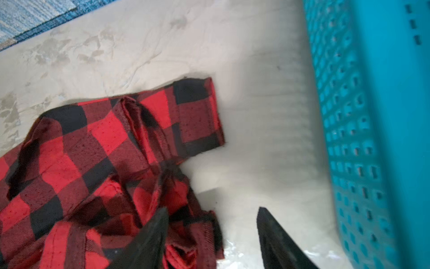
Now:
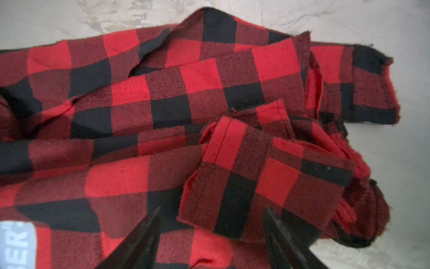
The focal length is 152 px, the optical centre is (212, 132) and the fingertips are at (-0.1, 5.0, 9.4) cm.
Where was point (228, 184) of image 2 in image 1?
out of view
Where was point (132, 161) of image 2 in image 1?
out of view
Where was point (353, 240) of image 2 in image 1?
out of view
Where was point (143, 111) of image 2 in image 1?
[24, 228]
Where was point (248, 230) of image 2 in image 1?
out of view
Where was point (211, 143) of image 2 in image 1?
[43, 258]
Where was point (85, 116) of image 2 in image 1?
out of view
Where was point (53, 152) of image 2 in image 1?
out of view
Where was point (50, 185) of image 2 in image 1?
out of view
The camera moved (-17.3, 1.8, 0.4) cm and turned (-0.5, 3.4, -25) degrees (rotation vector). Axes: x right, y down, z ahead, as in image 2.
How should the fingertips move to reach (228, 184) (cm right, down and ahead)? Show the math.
Match in image 1: out of view, so can't triangulate
Depth ≈ 10.8 cm
Right of the camera ≈ 1.1 cm
Down from the camera ≈ 3.5 cm
From the fingertips = (right, down, depth) - fingertips = (1.1, 3.5, 10.8) - (-0.1, 5.0, 9.4) = (1.2, -1.5, 1.4) cm
Between the fingers? no
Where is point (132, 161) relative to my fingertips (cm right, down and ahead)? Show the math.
Match in image 1: out of view, so can't triangulate
Depth ≈ 10.4 cm
Right of the camera ≈ -5.5 cm
Down from the camera ≈ 1.8 cm
From the fingertips = (right, down, depth) - fingertips = (-5.5, 1.8, 10.4) - (-0.1, 5.0, 9.4) = (-5.4, -3.2, 1.0) cm
Between the fingers? no
